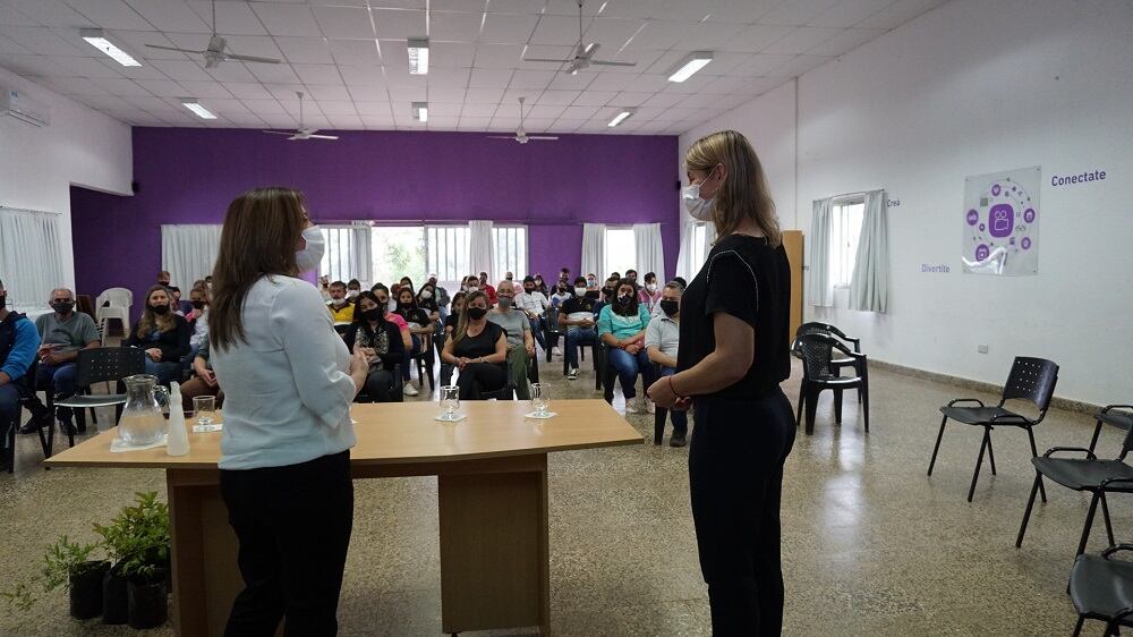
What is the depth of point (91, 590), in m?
2.648
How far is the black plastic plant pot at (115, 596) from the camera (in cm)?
259.4
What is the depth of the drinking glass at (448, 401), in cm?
273.2
